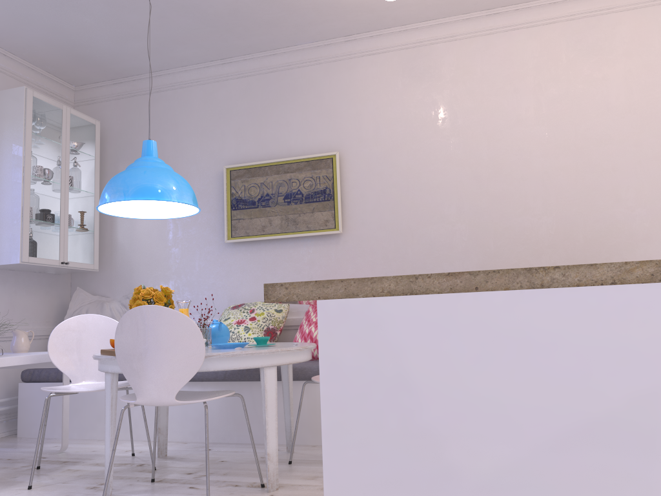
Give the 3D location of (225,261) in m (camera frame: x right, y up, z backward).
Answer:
(-0.85, -0.11, -4.62)

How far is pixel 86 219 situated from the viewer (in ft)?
15.5

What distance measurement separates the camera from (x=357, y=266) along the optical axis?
14.1 feet

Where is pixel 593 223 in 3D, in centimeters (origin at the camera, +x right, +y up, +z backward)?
(177, 17, -385)

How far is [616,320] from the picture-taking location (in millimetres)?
1130

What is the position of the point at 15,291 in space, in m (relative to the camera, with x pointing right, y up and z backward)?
(-2.46, -0.34, -4.46)

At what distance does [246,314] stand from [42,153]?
1.97m

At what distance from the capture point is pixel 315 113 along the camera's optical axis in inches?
178

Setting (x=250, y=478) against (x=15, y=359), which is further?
(x=15, y=359)

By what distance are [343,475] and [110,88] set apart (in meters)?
4.76

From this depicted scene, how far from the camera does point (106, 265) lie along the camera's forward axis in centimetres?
495

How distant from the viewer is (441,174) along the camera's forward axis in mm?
4188

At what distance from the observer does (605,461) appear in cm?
111

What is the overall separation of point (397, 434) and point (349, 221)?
3179 millimetres

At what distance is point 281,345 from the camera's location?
296 cm

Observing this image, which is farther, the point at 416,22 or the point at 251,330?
the point at 416,22

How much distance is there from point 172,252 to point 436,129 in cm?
235

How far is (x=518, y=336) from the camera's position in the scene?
1.18m

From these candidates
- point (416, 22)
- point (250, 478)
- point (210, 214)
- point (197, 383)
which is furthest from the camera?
point (210, 214)

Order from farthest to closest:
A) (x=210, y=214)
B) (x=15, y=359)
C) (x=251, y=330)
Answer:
(x=210, y=214), (x=251, y=330), (x=15, y=359)

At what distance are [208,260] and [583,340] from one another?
12.6 ft

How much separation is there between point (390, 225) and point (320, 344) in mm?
3019

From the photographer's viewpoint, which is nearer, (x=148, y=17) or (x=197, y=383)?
(x=197, y=383)
